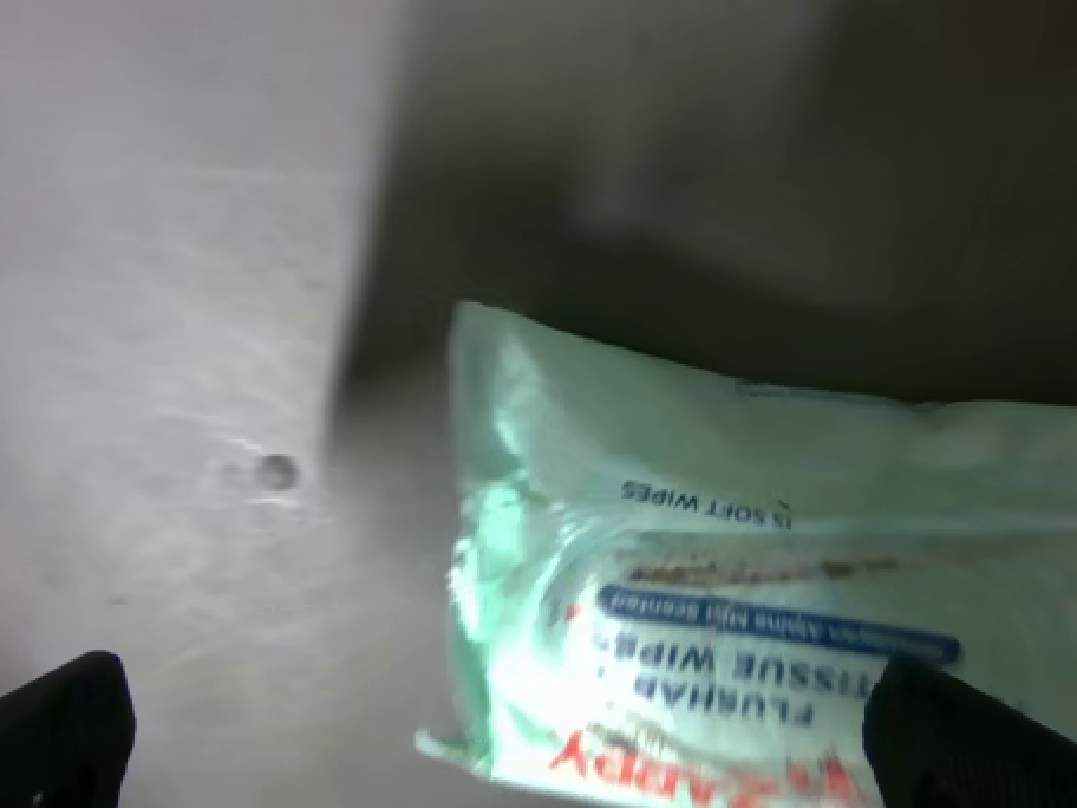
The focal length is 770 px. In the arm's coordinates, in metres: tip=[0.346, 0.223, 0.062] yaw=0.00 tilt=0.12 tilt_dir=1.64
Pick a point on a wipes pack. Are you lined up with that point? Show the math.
Wipes pack: pixel (844, 617)
Where the gripper would land: (489, 643)
Offset right in the image ≈ 0.047 m
Offset up in the image ≈ 0.007 m
Image right, in the arm's axes = (cos(yaw), sin(yaw)) = (cos(0.00), sin(0.00)) = (1.000, 0.000)
Image up, in the arm's axes = (-sin(yaw), cos(yaw)) = (0.000, 1.000)
Move = offset right × image right + offset up × image up = 0.047 × (1.000, 0.000) + 0.007 × (0.000, 1.000) = (0.047, 0.007) m
Target = tip + move = (0.346, 0.223) + (0.047, 0.007) = (0.393, 0.230) m
Distance to move = √(0.047² + 0.007²) = 0.048 m
Lined up (within 0.02 m)? 0.048 ≥ 0.02, so no
